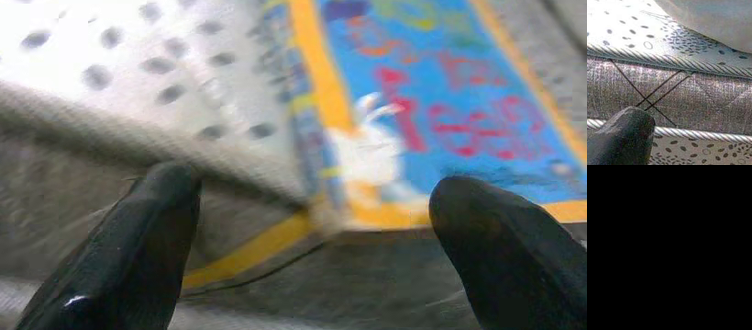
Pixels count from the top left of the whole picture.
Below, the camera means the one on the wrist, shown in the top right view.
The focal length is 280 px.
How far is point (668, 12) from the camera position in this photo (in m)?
0.274

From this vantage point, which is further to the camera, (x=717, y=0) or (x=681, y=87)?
(x=681, y=87)

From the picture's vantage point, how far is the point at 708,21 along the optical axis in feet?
0.800

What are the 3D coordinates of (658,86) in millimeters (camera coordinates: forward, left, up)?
(264, 9, -4)

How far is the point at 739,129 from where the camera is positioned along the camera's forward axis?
0.272 meters

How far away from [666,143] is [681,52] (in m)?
0.094

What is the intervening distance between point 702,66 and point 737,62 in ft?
0.138

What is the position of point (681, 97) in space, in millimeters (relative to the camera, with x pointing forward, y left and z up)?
(265, -12, -14)

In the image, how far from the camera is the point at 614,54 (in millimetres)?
261

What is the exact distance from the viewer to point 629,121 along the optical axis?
0.289ft

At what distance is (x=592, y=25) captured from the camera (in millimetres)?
295

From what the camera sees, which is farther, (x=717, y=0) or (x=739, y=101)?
(x=739, y=101)

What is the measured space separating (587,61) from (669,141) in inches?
4.22

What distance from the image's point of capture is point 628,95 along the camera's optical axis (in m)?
0.267

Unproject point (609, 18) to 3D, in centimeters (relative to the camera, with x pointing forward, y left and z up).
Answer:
(30.9, 5.8, 6.4)

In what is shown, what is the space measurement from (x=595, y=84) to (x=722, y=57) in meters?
0.122

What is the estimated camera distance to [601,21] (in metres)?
0.302

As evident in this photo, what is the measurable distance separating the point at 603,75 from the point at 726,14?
0.390 ft

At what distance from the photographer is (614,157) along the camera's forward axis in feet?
0.231

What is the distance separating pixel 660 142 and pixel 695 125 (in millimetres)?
44
